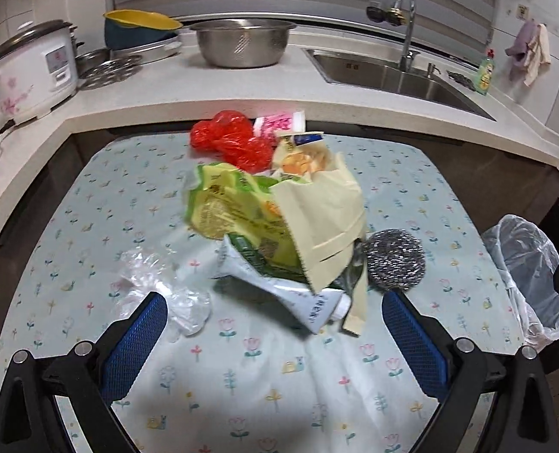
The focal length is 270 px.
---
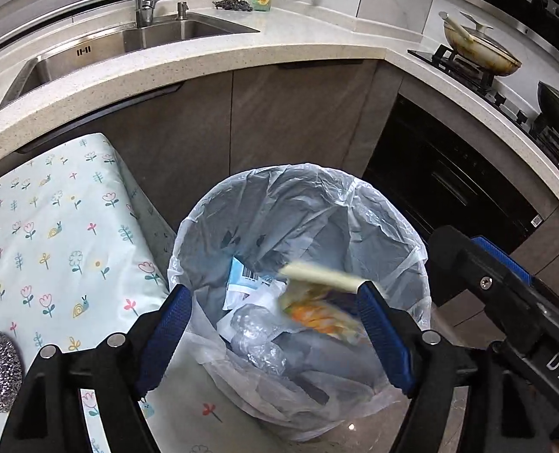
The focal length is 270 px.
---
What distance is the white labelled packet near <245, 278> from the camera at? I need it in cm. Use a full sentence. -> The range from the camera to the white labelled packet near <245, 278> is 39.4 cm.
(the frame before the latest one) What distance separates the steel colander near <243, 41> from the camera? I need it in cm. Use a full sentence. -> The photo places the steel colander near <243, 41> at a depth of 48.7 cm.
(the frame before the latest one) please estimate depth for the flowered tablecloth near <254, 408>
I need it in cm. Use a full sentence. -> The flowered tablecloth near <254, 408> has a depth from the camera of 18.7 cm.
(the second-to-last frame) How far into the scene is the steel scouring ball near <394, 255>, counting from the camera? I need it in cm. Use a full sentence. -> The photo places the steel scouring ball near <394, 255> at a depth of 25.7 cm.
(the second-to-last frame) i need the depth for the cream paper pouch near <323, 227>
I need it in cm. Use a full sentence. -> The photo places the cream paper pouch near <323, 227> at a depth of 19.7 cm.
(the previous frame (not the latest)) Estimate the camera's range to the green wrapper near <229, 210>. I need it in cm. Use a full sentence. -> From the lens, the green wrapper near <229, 210> is about 28.3 cm away.
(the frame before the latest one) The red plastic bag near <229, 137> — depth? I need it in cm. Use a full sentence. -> Seen from the camera, the red plastic bag near <229, 137> lies at a depth of 35.7 cm.
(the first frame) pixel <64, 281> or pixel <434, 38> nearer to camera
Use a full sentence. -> Measured from the camera, the closer of pixel <64, 281> and pixel <434, 38> is pixel <64, 281>.
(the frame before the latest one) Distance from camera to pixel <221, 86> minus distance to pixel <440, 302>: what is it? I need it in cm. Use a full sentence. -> Taking pixel <440, 302> as the reference, pixel <221, 86> is farther away by 20.3 cm.
